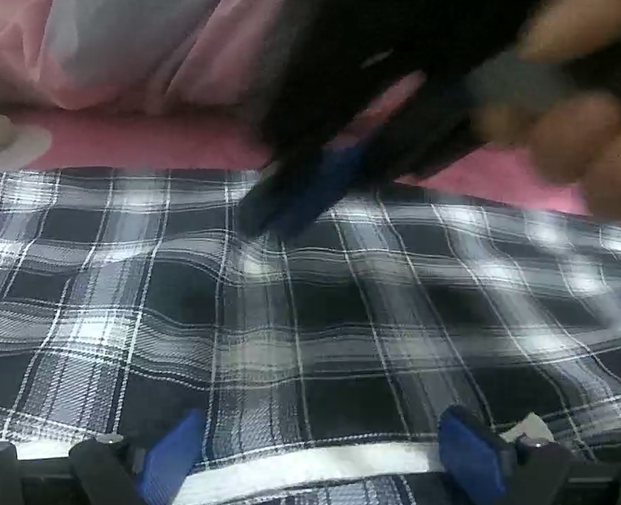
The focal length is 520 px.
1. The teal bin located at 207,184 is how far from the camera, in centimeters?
No teal bin in view, so I can't say.
